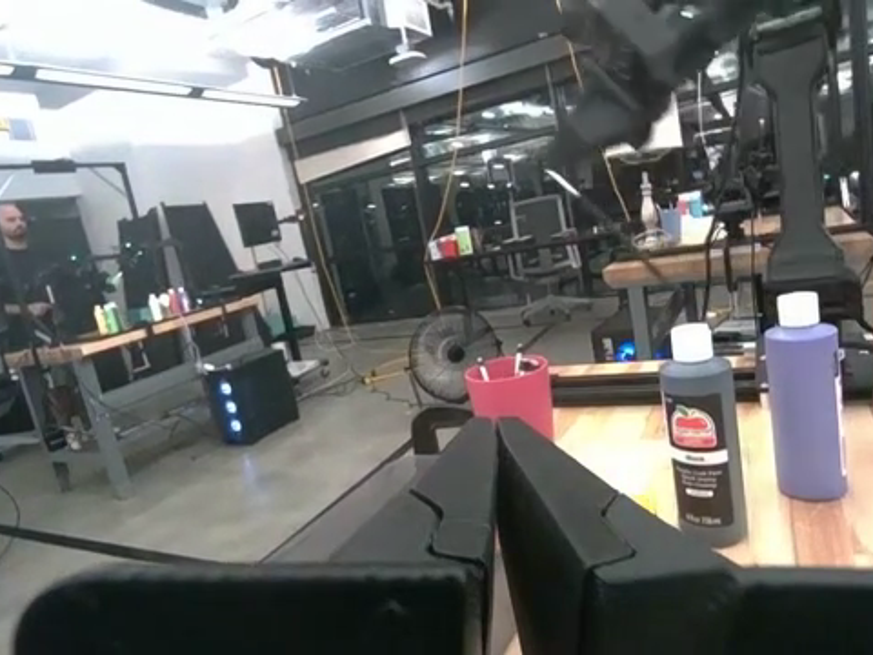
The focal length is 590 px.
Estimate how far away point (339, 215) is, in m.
5.412
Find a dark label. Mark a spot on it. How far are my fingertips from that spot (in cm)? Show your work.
Where the fingertips would meet: at (503, 436), depth: about 11.0 cm
Dark label: at (693, 417), depth: about 41.4 cm
Ahead = object depth - fingertip depth = 41.4 - 11.0 = 30.4 cm
Right of the fingertips: about 16.2 cm
Down from the fingertips: about 4.0 cm
Total distance = sqrt(ahead^2 + right^2 + down^2) = sqrt(30.4^2 + 16.2^2 + 4.0^2) = 34.7 cm
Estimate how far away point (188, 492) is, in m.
3.008
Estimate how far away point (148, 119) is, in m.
4.640
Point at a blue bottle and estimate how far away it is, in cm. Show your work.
Pixel: (802, 355)
Edges: (798, 294), (812, 499)
Span in the image = sqrt((812 - 798)^2 + (499 - 294)^2) = 205 px
Physical span: about 16.2 cm
Distance from the camera = focal length * physical span / span in the image = 590 * 16.2 / 205 = 46.6 cm
